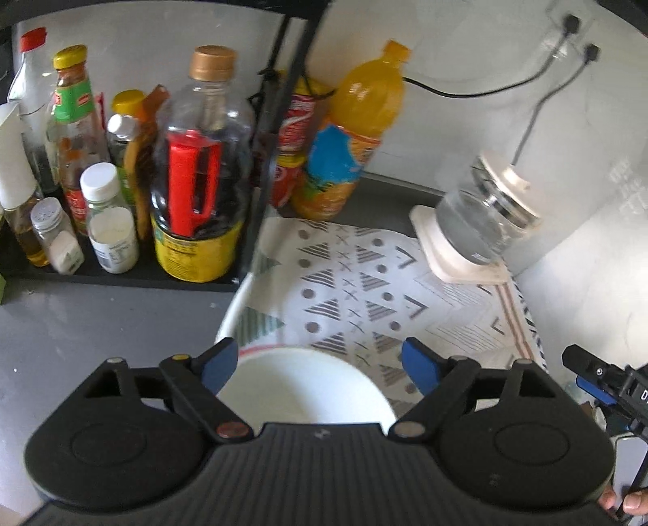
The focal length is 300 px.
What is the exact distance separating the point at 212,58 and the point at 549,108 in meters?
0.558

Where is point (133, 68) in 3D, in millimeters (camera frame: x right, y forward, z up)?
(-226, 252, 241)

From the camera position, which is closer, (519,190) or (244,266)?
(244,266)

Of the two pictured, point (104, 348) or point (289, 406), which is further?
point (104, 348)

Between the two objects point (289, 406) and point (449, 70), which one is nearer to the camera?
point (289, 406)

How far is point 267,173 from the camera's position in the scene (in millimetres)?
222

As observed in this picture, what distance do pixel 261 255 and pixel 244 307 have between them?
0.074 m

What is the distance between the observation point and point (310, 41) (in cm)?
15.5

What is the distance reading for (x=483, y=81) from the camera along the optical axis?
344 millimetres

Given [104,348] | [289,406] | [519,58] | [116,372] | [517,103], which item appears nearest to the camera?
[116,372]

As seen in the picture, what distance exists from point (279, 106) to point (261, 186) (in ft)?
0.210

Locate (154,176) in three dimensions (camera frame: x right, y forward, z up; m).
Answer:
(-0.150, 0.233, 0.083)

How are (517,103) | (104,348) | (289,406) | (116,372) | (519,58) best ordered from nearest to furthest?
(116,372) < (289,406) < (104,348) < (519,58) < (517,103)

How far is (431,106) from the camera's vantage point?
38.6 cm

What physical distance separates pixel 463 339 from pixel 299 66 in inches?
17.18

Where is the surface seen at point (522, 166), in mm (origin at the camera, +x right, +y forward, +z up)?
(423, 516, 217)

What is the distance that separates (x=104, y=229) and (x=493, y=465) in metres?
0.338

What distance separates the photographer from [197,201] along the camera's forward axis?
236 mm

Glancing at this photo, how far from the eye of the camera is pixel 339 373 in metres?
0.218

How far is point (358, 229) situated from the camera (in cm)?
47.1

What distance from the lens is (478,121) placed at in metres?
0.412

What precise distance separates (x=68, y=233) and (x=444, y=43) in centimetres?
51.0

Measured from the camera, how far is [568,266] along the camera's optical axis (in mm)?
858
